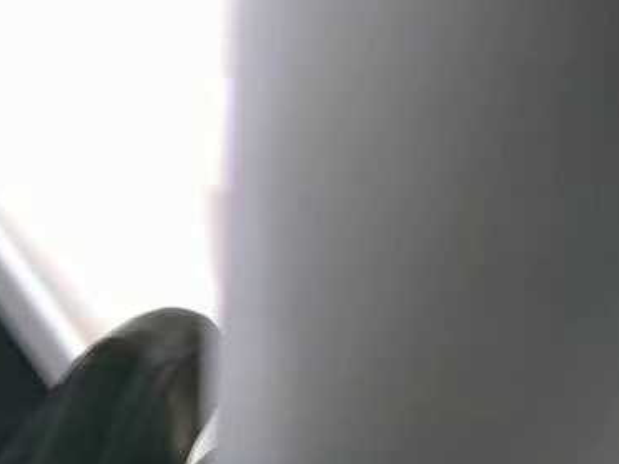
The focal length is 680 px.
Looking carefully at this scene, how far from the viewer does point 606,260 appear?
5.1 centimetres

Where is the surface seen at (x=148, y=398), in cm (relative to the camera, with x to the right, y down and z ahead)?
(-1.6, 1.7, 6.6)

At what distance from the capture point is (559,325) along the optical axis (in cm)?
5.3

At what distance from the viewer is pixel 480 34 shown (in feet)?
0.15

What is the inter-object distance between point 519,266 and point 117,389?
1.58 inches

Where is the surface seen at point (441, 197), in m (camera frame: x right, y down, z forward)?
(0.010, -0.003, 0.050)

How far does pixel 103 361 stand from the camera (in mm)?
69

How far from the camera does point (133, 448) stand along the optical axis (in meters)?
0.06

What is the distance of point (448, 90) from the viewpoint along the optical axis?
4.7cm

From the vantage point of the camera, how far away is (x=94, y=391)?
0.215 feet

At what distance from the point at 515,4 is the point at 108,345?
52 mm

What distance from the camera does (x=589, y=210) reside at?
0.05 metres

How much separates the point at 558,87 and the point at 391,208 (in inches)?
0.56

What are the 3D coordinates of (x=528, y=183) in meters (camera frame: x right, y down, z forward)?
(0.015, -0.003, 0.048)

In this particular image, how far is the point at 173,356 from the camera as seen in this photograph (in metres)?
0.07
